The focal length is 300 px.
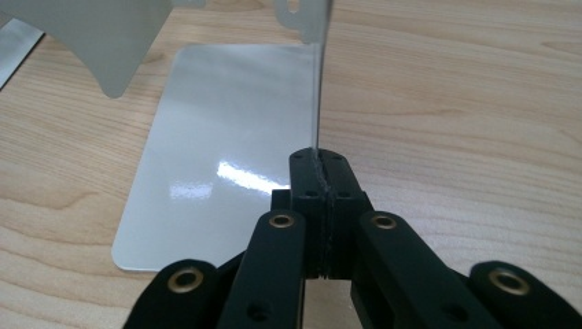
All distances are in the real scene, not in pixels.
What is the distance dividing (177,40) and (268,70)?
0.071 m

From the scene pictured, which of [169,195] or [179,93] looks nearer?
[169,195]

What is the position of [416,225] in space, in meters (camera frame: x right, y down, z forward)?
(0.054, 0.026, 0.127)

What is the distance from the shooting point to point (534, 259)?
11.6 centimetres

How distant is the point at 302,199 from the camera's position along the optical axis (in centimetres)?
7.9

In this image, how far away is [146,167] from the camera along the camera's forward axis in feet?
0.495

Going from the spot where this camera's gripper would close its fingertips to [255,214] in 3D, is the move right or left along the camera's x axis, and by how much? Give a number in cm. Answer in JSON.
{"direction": "left", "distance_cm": 2.3}

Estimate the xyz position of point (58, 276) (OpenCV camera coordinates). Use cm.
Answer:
(-10.0, 4.8, 12.8)

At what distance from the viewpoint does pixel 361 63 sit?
175mm

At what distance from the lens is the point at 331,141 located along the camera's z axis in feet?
0.492

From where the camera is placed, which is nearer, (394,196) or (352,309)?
(352,309)

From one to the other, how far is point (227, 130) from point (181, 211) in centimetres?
4.8

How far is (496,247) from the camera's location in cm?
12.0

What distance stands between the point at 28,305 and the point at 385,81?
0.647 ft

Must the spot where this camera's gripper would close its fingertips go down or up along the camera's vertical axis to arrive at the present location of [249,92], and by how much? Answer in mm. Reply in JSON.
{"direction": "up", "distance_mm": 47}

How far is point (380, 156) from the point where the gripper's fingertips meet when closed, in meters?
0.048

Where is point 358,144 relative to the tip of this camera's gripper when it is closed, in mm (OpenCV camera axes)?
(25, -16, 36)

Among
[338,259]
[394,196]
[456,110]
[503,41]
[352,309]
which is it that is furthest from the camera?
[503,41]

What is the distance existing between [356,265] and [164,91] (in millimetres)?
151

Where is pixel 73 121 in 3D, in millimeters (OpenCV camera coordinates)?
(-125, -25, 170)

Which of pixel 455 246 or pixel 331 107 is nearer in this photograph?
pixel 455 246

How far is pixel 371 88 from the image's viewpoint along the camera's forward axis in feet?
0.541

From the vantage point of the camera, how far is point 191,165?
150mm

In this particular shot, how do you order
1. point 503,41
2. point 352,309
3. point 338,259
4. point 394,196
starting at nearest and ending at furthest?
point 338,259 < point 352,309 < point 394,196 < point 503,41

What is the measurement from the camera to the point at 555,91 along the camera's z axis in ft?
0.507

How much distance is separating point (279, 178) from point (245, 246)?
0.113ft

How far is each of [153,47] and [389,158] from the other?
0.166 metres
